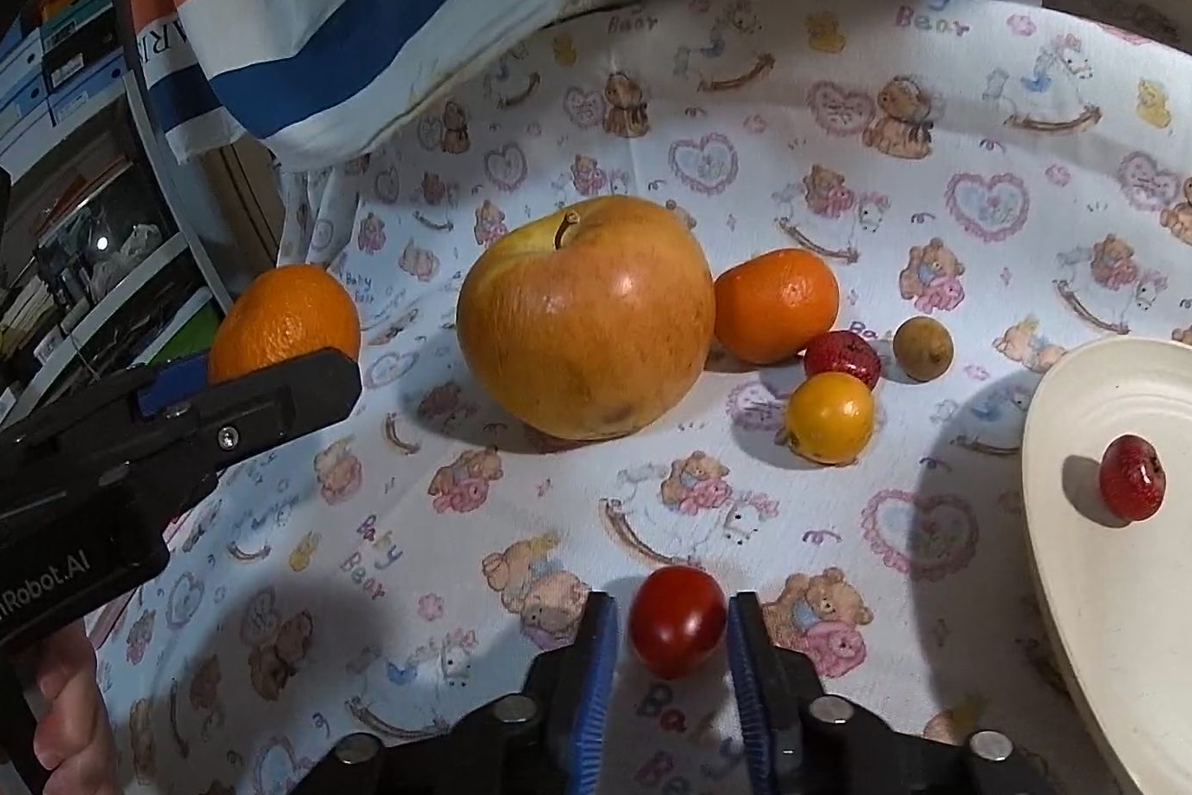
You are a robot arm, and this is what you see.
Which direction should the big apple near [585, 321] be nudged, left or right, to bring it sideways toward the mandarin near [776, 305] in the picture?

right

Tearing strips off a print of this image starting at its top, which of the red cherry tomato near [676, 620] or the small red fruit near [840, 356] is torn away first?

the small red fruit

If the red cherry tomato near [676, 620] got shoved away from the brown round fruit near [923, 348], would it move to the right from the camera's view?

no

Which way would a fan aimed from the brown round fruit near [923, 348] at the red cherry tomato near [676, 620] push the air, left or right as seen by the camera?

left

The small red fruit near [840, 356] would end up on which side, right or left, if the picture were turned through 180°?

left

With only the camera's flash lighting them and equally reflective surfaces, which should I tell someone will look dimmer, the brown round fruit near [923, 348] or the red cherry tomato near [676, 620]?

the brown round fruit

